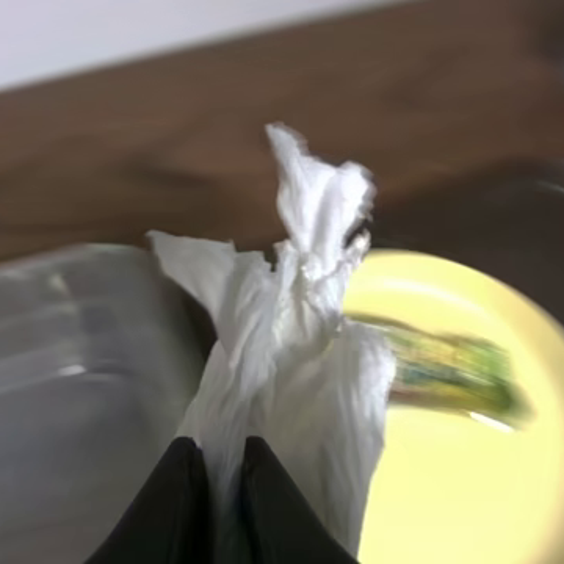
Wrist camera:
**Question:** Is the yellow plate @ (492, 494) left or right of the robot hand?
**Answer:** Pretty sure it's right.

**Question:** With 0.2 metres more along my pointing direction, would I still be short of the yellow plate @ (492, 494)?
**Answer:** No

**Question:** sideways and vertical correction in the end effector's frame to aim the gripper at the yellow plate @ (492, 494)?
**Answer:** You'd move 0.138 metres right and 0.128 metres down.

